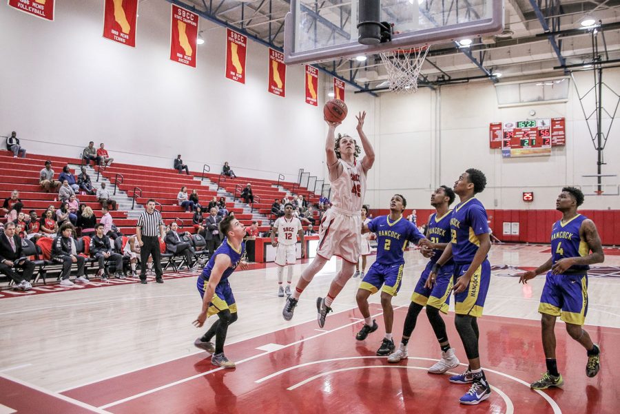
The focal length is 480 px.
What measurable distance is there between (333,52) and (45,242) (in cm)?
743

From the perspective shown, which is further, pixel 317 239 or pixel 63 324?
pixel 317 239

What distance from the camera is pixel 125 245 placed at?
12102 millimetres

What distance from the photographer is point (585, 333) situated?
4207mm

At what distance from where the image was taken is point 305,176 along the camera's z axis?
87.1 ft

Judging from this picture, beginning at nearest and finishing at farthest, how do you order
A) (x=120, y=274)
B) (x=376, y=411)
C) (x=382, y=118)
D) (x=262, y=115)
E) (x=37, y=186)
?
(x=376, y=411) → (x=120, y=274) → (x=37, y=186) → (x=262, y=115) → (x=382, y=118)

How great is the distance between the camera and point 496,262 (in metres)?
15.7

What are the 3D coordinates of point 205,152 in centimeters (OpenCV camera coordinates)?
(-460, -240, 2105)

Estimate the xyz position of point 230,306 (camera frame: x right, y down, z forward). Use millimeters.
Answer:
(-788, 990, 4730)

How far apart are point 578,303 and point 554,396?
0.79 meters

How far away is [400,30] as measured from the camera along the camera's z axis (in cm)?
589

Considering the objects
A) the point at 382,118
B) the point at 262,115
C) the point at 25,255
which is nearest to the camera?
the point at 25,255

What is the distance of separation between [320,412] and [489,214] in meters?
24.3

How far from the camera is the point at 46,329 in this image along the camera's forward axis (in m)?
6.05

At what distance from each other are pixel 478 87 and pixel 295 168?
35.9 ft

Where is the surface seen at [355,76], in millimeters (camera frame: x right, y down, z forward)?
(2522, -7205, 26281)

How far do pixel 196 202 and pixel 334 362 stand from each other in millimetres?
12977

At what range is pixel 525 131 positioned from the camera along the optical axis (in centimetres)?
2470

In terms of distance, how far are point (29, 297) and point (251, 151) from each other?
15.6 metres

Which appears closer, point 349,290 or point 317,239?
point 349,290

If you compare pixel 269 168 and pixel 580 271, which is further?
pixel 269 168

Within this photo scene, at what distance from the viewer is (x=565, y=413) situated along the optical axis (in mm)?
3510

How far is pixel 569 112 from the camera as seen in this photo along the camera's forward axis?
23.8 m
